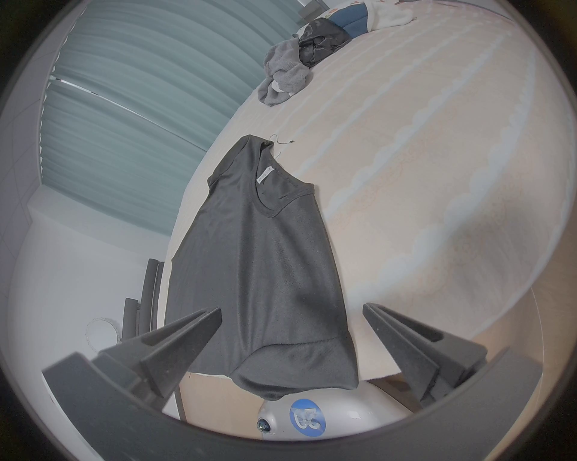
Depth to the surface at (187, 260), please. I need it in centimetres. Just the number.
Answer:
41.1
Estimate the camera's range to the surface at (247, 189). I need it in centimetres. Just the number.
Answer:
26.0
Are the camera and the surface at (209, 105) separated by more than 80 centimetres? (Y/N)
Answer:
Y
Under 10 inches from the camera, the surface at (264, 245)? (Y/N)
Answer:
Y
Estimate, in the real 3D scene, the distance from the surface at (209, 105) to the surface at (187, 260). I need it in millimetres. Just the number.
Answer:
1453
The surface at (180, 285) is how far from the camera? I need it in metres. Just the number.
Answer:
0.402
